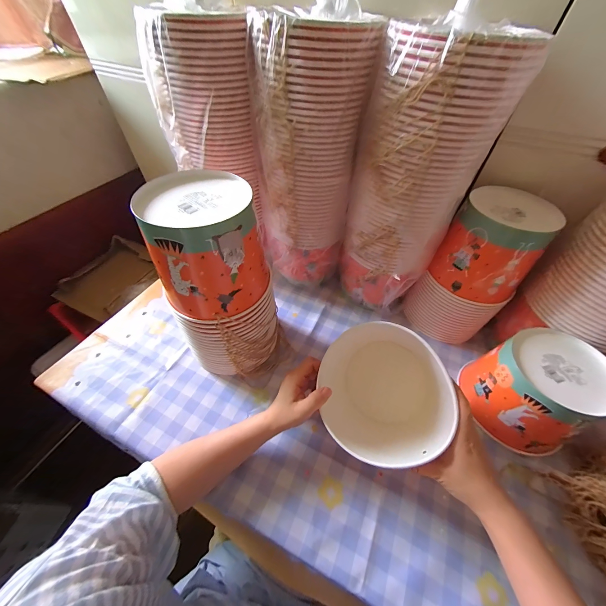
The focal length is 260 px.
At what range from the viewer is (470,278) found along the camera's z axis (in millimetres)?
420

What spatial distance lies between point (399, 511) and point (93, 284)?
1072 mm

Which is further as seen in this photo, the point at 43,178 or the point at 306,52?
the point at 43,178

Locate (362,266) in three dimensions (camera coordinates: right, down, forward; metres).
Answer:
(0.113, -0.070, 0.485)

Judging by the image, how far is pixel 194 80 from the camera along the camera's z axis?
357 millimetres

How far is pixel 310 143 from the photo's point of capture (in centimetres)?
36.7

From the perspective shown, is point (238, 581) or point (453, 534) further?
point (238, 581)

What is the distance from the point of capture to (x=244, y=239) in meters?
0.299

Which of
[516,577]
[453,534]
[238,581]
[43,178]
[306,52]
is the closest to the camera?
[516,577]

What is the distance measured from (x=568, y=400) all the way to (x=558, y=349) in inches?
3.46

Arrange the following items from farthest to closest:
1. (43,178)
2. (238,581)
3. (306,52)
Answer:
(43,178)
(238,581)
(306,52)

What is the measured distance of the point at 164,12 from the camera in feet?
1.053

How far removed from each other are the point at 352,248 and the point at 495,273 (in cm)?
22.9

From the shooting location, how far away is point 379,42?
0.995ft

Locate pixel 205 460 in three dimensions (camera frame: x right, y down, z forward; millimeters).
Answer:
(-129, 207, 336)

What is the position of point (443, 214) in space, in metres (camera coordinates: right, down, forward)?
(0.197, -0.124, 0.358)

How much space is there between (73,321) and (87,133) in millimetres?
687

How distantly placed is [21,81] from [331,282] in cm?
94.6

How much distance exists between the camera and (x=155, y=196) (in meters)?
0.305

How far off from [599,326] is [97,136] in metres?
1.509

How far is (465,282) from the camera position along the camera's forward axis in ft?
1.406

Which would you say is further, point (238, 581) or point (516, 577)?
point (238, 581)

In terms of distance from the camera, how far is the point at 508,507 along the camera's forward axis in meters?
0.263
